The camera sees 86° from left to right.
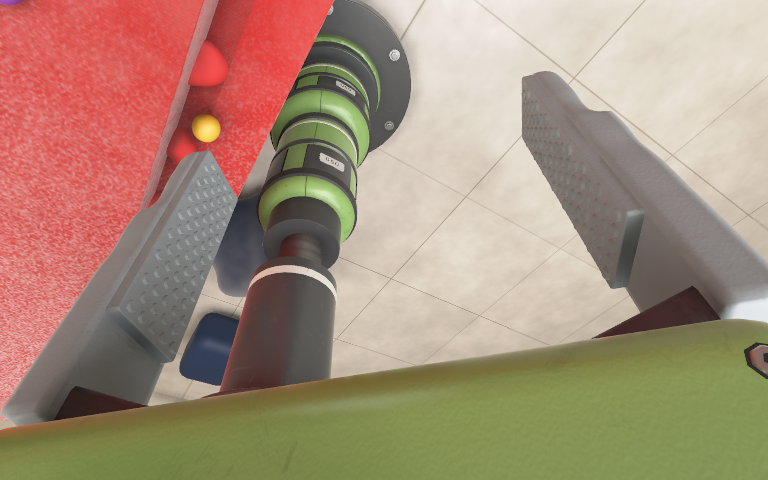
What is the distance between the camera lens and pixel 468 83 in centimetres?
111.4

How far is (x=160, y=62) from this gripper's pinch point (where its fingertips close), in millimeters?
311

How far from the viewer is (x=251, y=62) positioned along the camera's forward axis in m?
0.42

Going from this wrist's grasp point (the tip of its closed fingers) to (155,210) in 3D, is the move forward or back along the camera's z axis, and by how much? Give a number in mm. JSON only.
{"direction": "back", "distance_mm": 26}

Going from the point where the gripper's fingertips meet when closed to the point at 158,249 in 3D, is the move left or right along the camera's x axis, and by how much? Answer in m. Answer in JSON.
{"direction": "left", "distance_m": 0.052}

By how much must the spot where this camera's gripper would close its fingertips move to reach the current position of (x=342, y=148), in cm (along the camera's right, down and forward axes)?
(-6.6, -12.7, 58.3)

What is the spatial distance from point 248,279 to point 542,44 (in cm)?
108.3

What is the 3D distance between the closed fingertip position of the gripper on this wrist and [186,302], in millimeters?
75

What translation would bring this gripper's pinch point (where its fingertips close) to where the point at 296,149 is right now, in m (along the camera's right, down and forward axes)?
(-0.137, -0.115, 0.537)

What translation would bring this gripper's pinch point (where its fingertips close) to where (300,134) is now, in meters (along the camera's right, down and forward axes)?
(-0.139, -0.150, 0.577)

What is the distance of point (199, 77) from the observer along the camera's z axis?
407 mm

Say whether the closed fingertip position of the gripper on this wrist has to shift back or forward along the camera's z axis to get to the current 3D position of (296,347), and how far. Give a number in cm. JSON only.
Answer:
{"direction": "forward", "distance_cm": 28.0}

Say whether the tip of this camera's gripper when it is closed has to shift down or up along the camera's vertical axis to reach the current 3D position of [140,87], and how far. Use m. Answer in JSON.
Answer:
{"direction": "up", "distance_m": 0.104}

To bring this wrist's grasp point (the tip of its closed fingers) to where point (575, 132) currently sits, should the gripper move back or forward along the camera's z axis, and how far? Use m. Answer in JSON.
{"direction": "back", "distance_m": 0.043}

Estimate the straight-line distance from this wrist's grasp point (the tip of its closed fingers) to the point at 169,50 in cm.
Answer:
30.4

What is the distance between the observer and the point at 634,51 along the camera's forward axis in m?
1.07

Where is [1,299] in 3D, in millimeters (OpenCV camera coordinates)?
(-507, 79, 550)

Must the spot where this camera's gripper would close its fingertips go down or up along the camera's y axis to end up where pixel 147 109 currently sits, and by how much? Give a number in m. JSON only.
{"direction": "up", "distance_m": 0.089}

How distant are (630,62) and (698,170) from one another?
48.7 centimetres

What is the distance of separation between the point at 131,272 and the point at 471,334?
186.4cm
